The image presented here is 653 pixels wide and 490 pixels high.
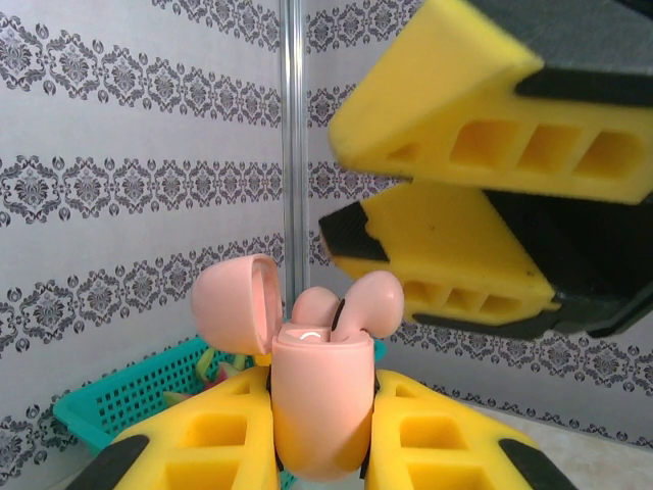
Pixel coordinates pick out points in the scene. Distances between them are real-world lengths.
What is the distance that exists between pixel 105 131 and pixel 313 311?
1.644 feet

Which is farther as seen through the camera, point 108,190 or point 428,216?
point 108,190

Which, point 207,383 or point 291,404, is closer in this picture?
point 291,404

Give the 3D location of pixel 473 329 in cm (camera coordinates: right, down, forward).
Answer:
(4.6, 2.4, 12.0)

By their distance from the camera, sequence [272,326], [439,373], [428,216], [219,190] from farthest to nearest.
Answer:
[439,373] > [219,190] > [428,216] > [272,326]

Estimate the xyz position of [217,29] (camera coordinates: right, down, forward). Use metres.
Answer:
(-0.159, -0.343, 0.622)

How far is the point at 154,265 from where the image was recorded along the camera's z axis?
21.96 inches

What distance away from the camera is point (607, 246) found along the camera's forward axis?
0.110m

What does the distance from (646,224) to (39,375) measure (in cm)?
53.8

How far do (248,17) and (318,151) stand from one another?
0.843 ft

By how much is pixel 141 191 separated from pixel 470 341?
565 millimetres

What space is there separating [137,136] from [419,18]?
521 mm

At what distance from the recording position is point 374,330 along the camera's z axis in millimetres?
78

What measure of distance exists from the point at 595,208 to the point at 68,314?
0.516m

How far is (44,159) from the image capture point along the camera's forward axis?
0.428 m

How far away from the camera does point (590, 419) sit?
0.601 meters

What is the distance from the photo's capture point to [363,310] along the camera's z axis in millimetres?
76

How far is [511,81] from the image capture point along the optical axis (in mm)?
61

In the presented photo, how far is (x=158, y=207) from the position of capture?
55.6 centimetres

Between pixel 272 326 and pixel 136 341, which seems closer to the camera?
pixel 272 326

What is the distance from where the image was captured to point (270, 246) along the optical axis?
778 mm

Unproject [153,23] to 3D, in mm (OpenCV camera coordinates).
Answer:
(-221, -298, 527)

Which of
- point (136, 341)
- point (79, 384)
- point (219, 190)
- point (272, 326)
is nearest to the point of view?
point (272, 326)
